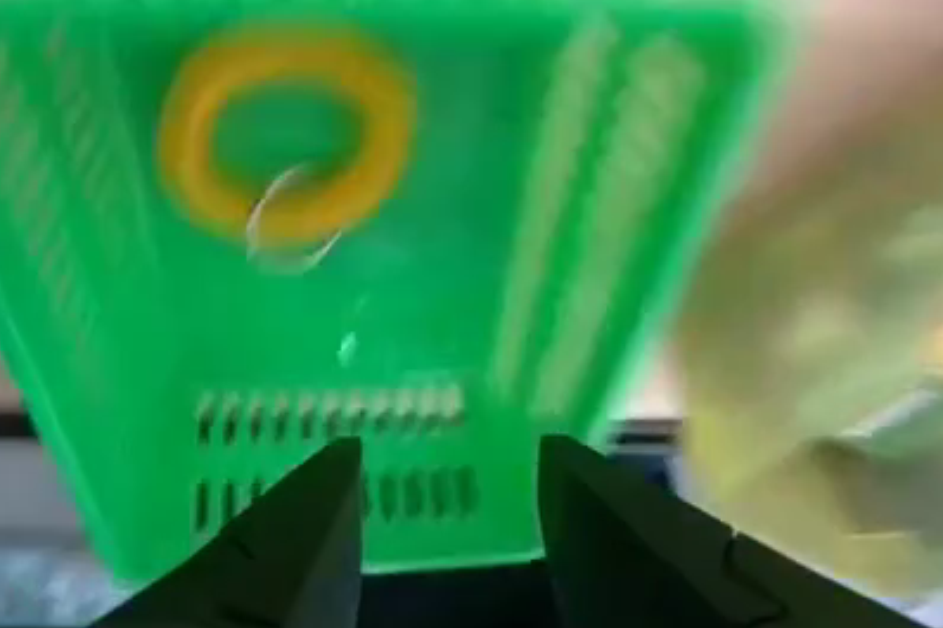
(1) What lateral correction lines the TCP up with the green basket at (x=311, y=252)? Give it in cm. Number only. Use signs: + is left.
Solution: 2.8
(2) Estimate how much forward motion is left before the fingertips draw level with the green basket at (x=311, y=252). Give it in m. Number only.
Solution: 0.085
